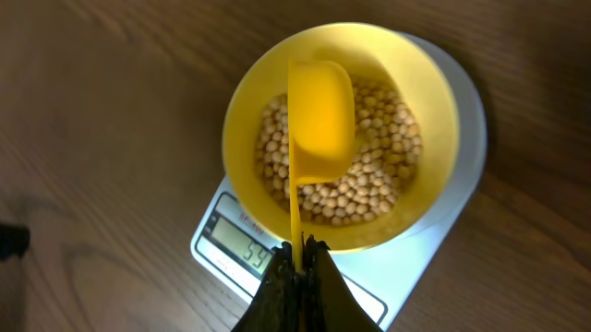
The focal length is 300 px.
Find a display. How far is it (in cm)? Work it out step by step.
Pixel: (228, 235)
Endpoints: (233, 254), (248, 236)
Span in pixels = sqrt((248 - 233)^2 + (254 - 236)^2) = 23 px
Actual span: about 1.8 cm
Depth = focal length * actual span / span in pixels = 300 * 1.8 / 23 = 23.5 cm
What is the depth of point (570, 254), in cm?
18.3
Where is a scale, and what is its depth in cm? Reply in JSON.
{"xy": [380, 270], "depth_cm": 19.1}
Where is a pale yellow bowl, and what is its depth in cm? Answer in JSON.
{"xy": [376, 54], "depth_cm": 16.9}
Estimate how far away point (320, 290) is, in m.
0.065
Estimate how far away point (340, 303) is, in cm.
6.1
